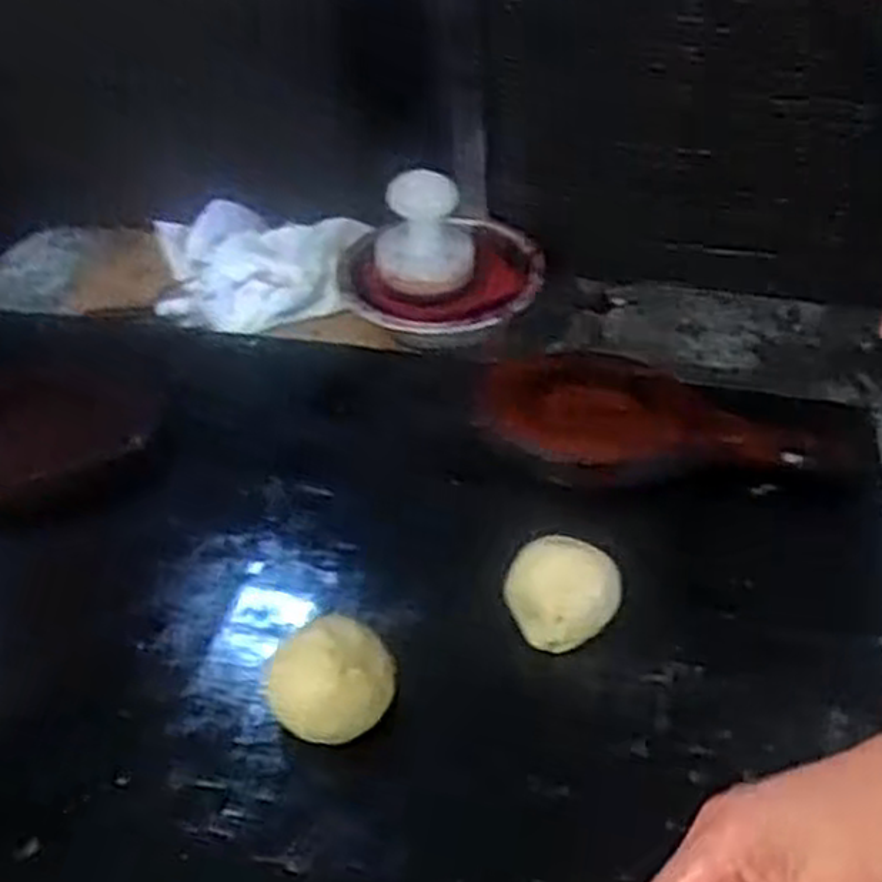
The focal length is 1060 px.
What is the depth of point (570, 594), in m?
0.668
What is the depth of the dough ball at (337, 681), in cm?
64.1
